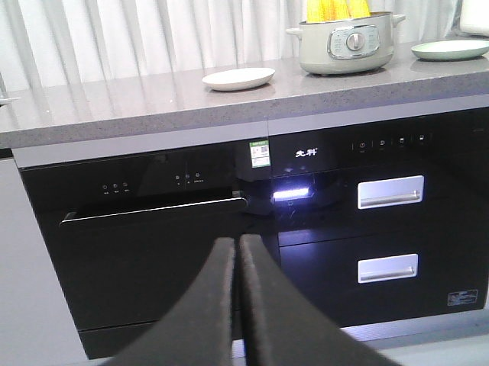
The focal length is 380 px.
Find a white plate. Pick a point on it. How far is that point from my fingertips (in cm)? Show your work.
Where the fingertips would meet: pixel (236, 263), depth: about 12.0 cm
White plate: pixel (254, 80), depth: about 94.2 cm
Forward = object depth - fingertip depth = 94.2 - 12.0 = 82.2 cm
Right of the fingertips: about 4.4 cm
Down from the fingertips: about -24.7 cm
Distance = sqrt(forward^2 + right^2 + down^2) = sqrt(82.2^2 + 4.4^2 + (-24.7)^2) = 85.9 cm
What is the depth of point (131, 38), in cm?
140.1
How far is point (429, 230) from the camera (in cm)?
101.8
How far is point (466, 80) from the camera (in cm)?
84.5
